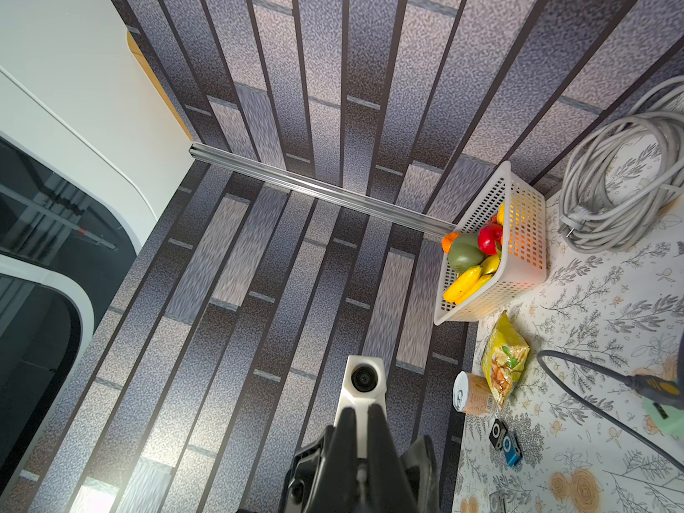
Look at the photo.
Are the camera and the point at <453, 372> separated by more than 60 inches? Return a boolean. False
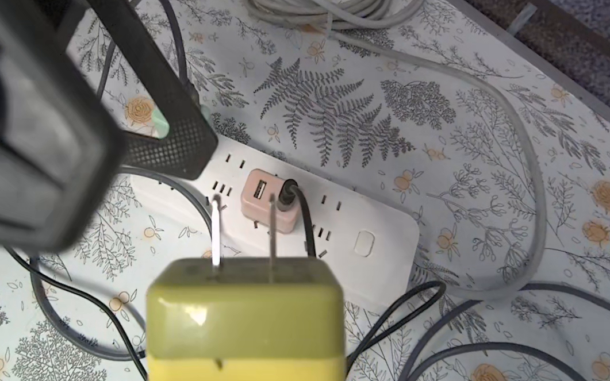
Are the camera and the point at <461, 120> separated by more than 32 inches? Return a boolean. False
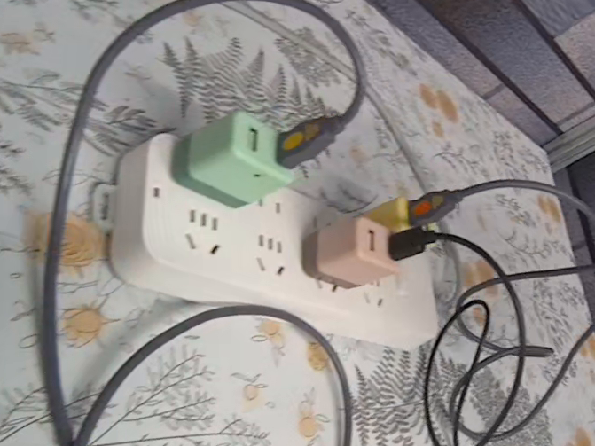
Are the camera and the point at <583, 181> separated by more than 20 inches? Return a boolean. True
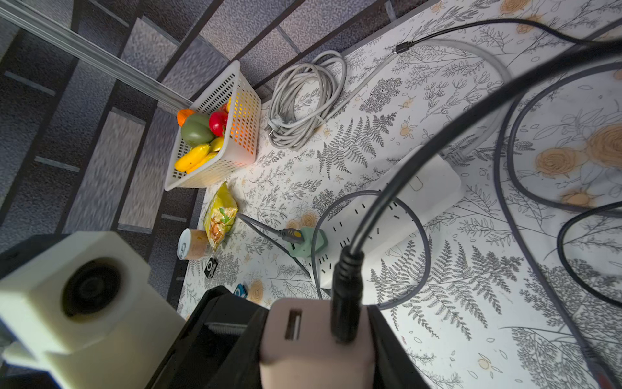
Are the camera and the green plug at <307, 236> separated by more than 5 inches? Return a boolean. True
